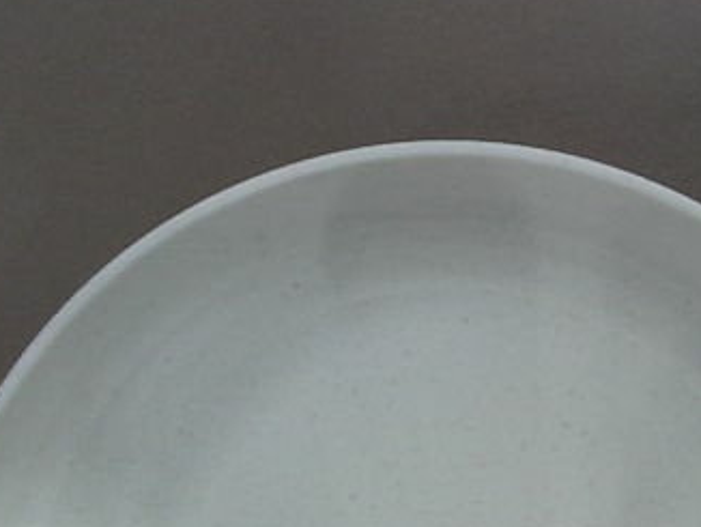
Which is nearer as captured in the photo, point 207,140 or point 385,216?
point 385,216

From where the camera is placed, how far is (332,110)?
8.39 inches

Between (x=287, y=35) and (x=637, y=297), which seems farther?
(x=287, y=35)

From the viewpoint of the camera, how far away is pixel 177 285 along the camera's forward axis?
7.85 inches

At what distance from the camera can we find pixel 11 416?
7.74 inches

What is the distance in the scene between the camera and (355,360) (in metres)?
0.207

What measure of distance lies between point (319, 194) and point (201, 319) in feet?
0.120

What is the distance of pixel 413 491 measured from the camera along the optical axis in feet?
0.674

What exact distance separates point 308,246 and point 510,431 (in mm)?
55

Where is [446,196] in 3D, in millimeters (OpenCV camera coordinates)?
(18, -13, 191)

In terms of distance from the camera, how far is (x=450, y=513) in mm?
204

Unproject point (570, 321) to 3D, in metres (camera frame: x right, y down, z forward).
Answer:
(0.044, 0.012, 0.198)

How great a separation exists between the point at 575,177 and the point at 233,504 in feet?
0.321

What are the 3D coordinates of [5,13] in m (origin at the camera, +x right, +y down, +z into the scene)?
(-0.076, -0.056, 0.227)

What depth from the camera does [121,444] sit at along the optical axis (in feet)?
0.686

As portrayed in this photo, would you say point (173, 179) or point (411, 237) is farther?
point (173, 179)

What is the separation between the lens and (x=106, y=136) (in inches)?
8.75

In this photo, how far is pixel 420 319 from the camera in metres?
0.204

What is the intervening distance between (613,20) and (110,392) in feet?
0.419

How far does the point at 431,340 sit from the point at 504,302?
17 millimetres

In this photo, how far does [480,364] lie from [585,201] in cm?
4.2
